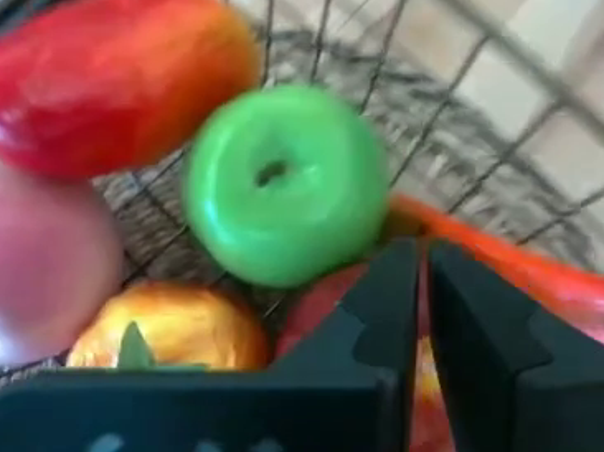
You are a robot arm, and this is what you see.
If I tell you to grab whichever is farther right in the image, which do you take, the green apple or the orange tomato seen at (172, 332)? the green apple
Suppose the orange tomato seen at (172, 332) stays put and the green apple gets nudged away from it. Seen from the camera, does the green apple slide right or left? right
